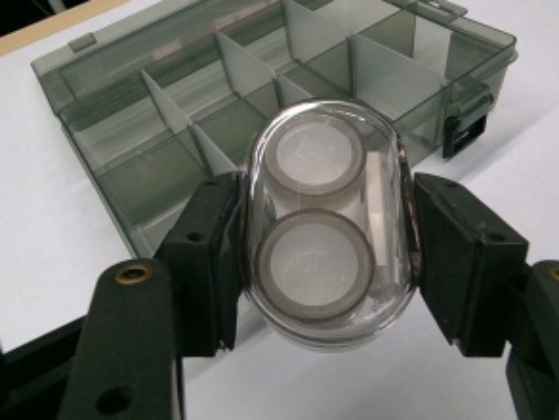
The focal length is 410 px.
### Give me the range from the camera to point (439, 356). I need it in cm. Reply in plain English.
The distance from the camera to point (439, 356) is 14.6 cm.

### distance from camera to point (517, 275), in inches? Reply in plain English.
The estimated depth of point (517, 275) from the camera is 2.8 in.

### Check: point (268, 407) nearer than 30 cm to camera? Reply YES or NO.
YES

